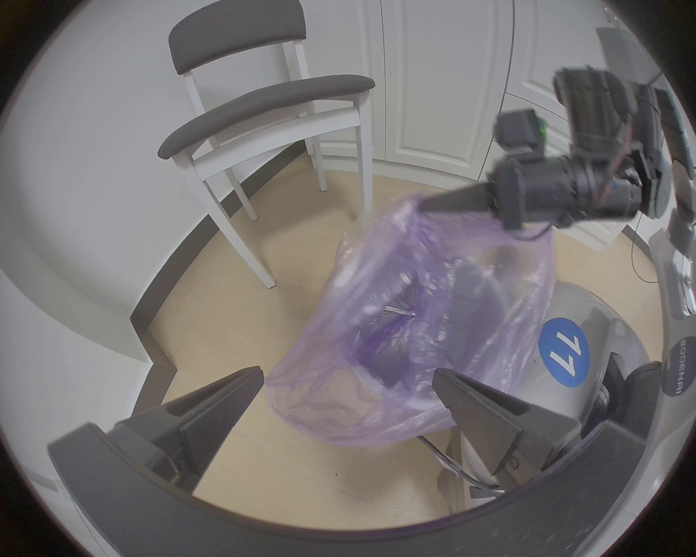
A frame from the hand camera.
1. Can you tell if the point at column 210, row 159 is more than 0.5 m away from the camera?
No
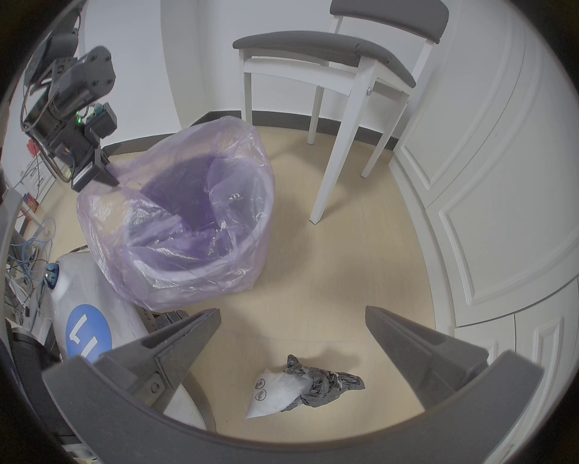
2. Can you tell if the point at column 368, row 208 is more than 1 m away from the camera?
No
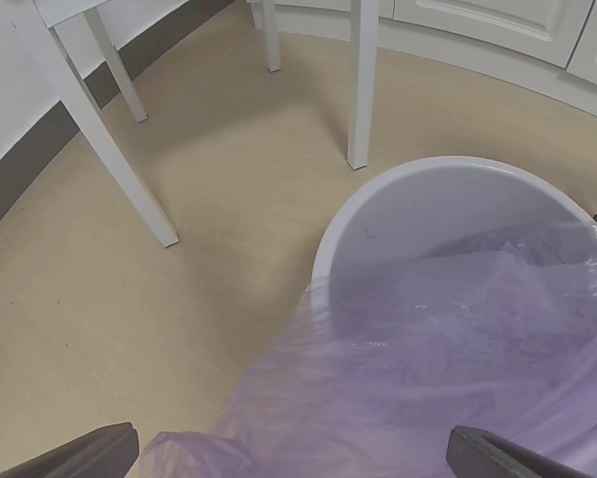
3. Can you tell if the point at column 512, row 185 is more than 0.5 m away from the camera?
No
